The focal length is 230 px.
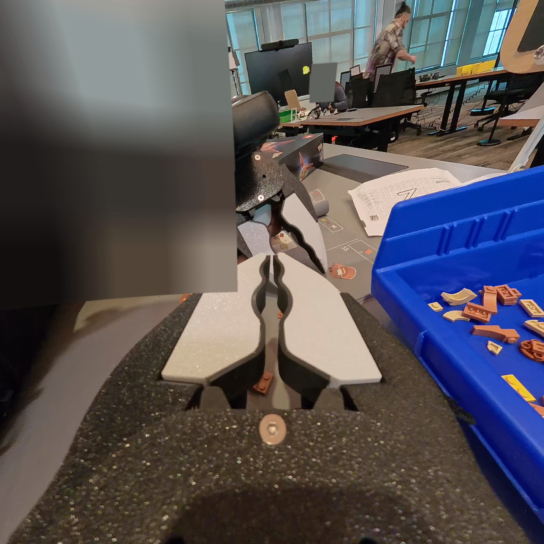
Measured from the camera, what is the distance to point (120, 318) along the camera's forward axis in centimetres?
27.6

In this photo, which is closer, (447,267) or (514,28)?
(447,267)

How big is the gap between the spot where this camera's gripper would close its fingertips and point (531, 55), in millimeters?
476

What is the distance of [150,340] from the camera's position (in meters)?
0.073

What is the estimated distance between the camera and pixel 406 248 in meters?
0.176

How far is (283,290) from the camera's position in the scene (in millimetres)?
98

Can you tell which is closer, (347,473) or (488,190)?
(347,473)

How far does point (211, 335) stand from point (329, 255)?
24.2cm

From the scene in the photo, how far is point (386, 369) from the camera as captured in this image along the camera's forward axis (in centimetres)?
6.7

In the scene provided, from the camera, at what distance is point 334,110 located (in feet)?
9.621

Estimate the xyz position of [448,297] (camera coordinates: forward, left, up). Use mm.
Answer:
(197, -153, -22)

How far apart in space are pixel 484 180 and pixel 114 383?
23.4 cm

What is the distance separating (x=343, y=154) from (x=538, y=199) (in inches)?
24.44

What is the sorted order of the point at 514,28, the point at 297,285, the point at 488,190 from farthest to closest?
the point at 514,28 → the point at 488,190 → the point at 297,285

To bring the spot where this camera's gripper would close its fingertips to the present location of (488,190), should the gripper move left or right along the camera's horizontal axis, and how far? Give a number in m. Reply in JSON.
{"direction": "right", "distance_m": 0.151}

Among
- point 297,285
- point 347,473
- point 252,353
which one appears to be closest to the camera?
point 347,473

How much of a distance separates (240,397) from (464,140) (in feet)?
15.542

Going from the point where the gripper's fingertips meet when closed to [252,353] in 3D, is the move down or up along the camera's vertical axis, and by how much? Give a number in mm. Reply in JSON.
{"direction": "down", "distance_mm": 35}

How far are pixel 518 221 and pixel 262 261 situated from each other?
0.671 feet

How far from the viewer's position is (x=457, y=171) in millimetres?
442

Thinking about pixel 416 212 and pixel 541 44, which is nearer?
pixel 416 212

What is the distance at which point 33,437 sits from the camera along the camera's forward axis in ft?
0.589

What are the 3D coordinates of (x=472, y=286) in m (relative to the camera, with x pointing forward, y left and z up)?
(0.205, -0.180, -0.013)

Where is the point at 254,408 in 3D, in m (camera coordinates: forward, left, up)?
(0.167, 0.013, -0.100)

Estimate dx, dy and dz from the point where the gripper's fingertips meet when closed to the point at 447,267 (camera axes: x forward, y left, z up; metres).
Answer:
(0.044, -0.145, -0.006)

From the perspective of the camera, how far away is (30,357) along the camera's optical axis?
254 mm

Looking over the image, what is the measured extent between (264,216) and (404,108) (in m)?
2.887
